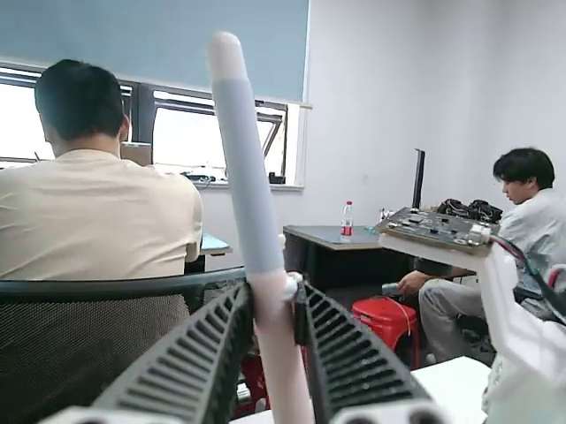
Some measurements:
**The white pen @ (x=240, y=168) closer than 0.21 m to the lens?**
Yes.

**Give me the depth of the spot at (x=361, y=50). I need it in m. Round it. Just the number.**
2.91

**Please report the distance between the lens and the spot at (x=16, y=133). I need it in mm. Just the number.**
2079

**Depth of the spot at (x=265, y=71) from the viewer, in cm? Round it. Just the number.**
244

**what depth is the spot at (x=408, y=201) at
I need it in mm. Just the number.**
3276

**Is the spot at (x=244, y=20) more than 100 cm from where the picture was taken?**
Yes.

